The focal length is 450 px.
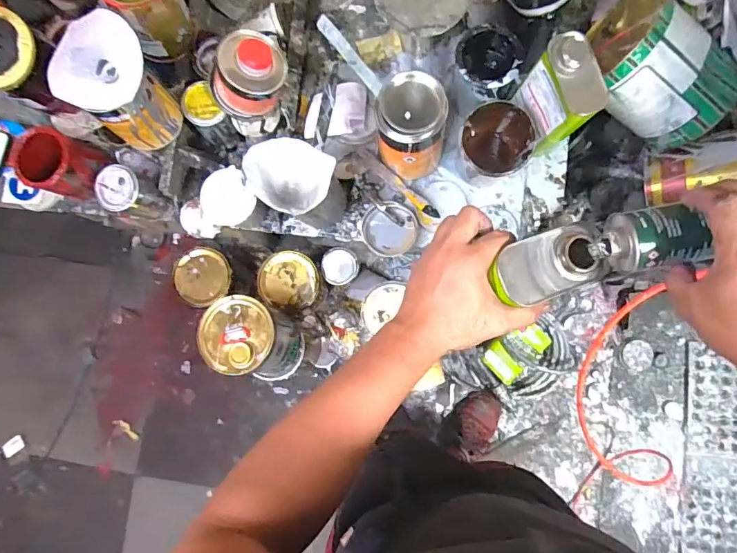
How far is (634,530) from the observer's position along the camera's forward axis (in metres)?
1.26

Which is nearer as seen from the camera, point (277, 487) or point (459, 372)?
point (277, 487)

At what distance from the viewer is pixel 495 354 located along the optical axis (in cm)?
124.4

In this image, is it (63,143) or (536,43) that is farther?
(63,143)

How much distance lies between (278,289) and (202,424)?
1.931 feet

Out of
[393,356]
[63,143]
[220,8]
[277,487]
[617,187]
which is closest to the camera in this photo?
[277,487]

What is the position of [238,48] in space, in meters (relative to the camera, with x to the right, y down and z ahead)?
(-0.184, -0.323, 0.647)

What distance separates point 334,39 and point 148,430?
4.352ft

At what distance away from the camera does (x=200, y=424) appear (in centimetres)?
144.4

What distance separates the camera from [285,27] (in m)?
0.80

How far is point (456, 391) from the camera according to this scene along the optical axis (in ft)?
4.35

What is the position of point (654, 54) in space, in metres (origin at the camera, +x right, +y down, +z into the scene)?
(0.423, -0.328, 0.666)

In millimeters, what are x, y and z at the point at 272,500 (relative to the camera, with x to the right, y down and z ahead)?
(-72, 169, 334)

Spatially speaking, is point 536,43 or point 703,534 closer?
point 536,43

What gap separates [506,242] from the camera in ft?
1.35

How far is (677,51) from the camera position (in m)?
0.67

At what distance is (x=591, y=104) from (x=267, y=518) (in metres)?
0.63

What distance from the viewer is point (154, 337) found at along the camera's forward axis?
4.812ft

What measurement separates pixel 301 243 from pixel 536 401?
2.815 feet

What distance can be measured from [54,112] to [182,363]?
0.86 metres

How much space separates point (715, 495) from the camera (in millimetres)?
1239

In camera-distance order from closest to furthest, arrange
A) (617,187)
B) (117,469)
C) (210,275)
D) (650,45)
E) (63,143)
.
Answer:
(650,45)
(63,143)
(617,187)
(210,275)
(117,469)

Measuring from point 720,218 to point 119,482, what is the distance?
5.619ft
